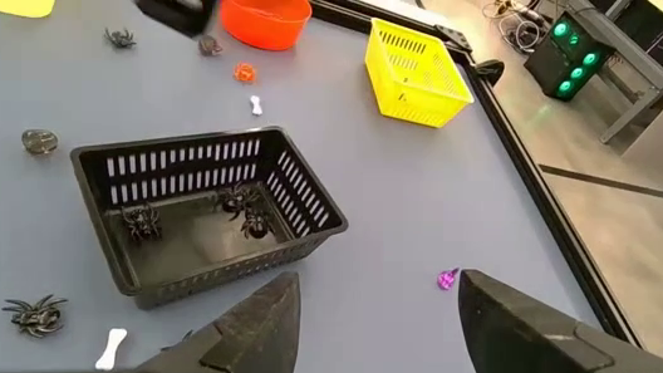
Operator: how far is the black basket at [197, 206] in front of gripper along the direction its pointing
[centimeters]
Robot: 21.4
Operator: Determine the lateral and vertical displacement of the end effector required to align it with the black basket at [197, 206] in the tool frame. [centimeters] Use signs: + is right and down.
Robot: -12.3, 4.5
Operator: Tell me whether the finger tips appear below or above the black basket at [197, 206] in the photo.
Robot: below
